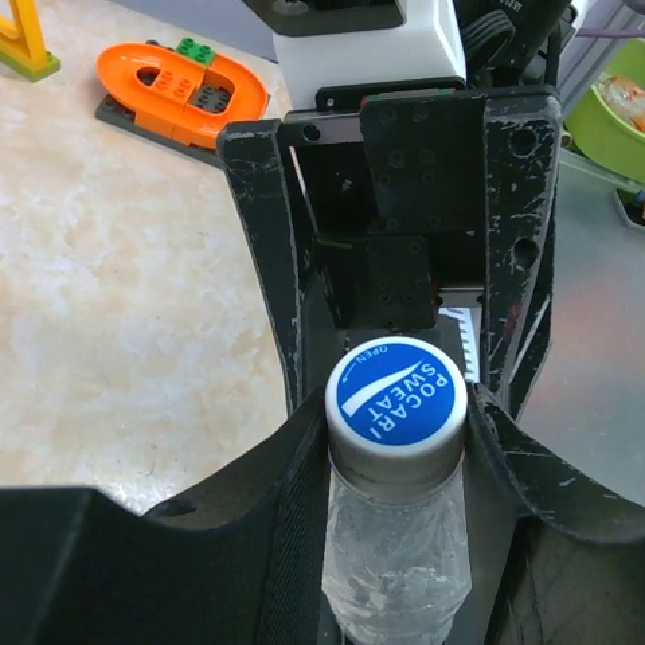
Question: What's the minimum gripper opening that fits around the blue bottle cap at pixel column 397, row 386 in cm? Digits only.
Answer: 2.8

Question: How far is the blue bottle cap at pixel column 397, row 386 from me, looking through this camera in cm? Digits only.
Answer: 12.4

